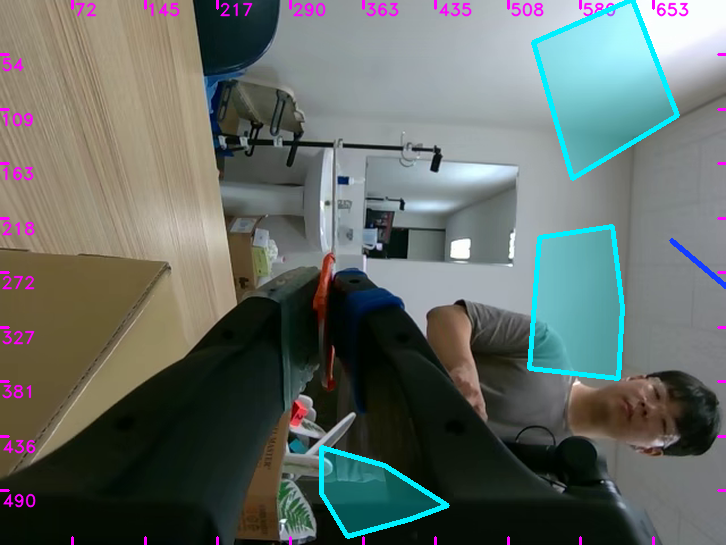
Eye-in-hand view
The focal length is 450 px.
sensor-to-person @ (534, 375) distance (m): 1.03
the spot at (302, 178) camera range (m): 2.40
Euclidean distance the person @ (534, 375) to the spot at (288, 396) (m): 1.03
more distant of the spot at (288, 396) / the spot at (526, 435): spot at (526, 435)
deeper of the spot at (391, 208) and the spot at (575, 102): spot at (391, 208)
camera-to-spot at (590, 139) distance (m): 2.50
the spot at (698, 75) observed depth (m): 1.78
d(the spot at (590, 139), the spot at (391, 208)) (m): 1.19
